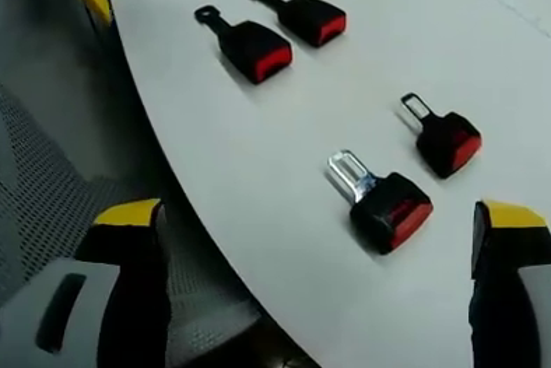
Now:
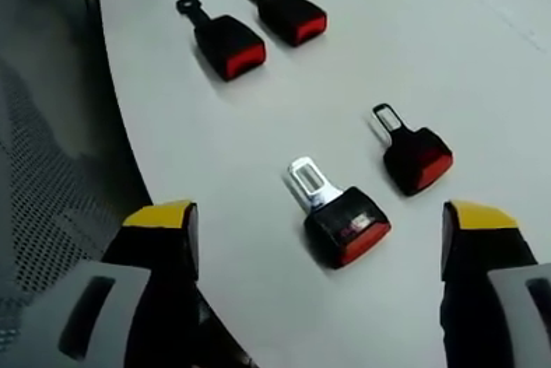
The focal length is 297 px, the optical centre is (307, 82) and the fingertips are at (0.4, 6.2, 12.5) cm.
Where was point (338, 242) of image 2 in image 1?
[388, 225]
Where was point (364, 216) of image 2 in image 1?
[409, 198]
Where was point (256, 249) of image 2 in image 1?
[304, 243]
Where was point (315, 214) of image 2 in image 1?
[361, 202]
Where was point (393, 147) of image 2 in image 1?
[424, 133]
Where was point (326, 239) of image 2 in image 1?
[375, 225]
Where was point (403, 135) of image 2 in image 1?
[432, 121]
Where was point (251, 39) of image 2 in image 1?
[276, 42]
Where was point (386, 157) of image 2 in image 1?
[419, 143]
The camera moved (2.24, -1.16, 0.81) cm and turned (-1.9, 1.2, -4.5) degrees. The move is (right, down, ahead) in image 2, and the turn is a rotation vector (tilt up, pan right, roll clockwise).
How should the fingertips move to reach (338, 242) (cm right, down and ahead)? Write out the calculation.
In image 1: (388, 225)
Lens distortion: too large to triangulate
Depth by eye ≈ 18.0 cm
Right of the camera ≈ 2.1 cm
Down from the camera ≈ 10.8 cm
From the fingertips = (right, down, depth) − fingertips = (2.1, 10.8, 18.0) − (0.4, 6.2, 12.5) = (1.7, 4.6, 5.5) cm
Would closing now pinch that exact spot? no
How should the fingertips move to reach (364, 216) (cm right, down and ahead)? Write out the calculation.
In image 1: (409, 198)
Lens distortion: too large to triangulate
Depth by eye ≈ 19.4 cm
Right of the camera ≈ 4.0 cm
Down from the camera ≈ 9.5 cm
From the fingertips = (right, down, depth) − fingertips = (4.0, 9.5, 19.4) − (0.4, 6.2, 12.5) = (3.6, 3.3, 6.9) cm
Would closing now pinch that exact spot? no
